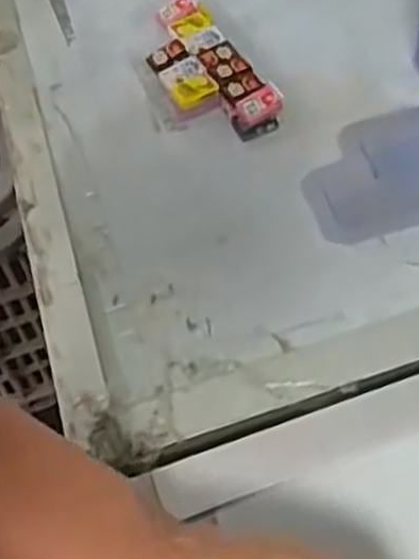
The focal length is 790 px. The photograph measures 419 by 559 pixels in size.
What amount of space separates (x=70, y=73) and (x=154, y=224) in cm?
13.8

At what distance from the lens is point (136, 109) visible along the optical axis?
0.50 meters

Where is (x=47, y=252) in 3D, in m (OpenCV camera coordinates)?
(-0.092, -0.016, 0.453)

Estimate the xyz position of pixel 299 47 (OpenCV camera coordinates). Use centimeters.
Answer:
(6.1, -15.6, 51.8)

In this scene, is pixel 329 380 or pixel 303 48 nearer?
pixel 329 380

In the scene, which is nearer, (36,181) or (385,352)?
(385,352)

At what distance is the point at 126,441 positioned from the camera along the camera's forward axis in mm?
398

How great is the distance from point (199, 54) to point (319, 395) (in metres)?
0.23

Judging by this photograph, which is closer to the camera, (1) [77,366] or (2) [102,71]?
(1) [77,366]

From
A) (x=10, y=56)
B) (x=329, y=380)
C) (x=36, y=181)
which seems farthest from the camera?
(x=10, y=56)

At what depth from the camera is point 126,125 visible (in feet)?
1.62

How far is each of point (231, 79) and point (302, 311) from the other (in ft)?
0.52

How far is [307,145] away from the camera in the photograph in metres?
0.47

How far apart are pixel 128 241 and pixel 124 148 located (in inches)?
2.62

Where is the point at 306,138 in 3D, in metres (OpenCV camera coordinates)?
(0.059, -0.085, 0.473)

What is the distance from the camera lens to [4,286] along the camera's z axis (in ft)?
2.86

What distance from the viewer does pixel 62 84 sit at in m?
0.52

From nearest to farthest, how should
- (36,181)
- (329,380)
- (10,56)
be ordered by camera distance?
(329,380), (36,181), (10,56)

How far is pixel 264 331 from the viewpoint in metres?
0.43

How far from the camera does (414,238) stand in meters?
0.44

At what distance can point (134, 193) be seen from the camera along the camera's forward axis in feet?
1.55

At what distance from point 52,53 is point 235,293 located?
22.7 cm

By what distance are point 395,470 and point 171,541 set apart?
0.12 m
